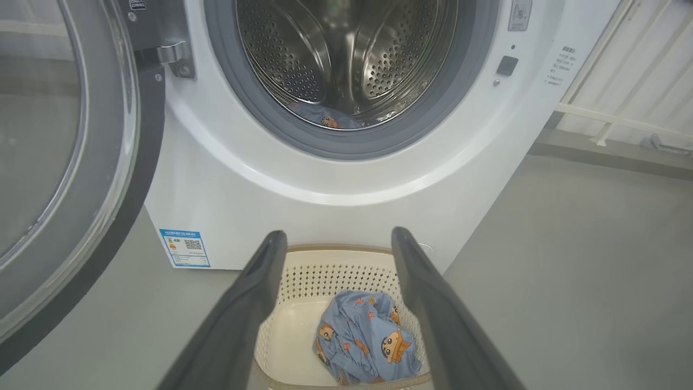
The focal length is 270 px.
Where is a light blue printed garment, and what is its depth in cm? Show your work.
Location: (364, 348)
Opposite edges: (315, 341), (408, 332)
Size in the image = sqrt((408 - 315)**2 + (341 - 332)**2) = 93 px
True size ~ 15.4 cm
Depth = focal length * true size / size in the image = 270 * 15.4 / 93 = 44.7 cm
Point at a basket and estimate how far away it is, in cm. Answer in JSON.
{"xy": [323, 271], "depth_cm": 50.4}
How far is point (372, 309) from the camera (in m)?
0.45
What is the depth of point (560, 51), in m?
0.31
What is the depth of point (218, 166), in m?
0.37
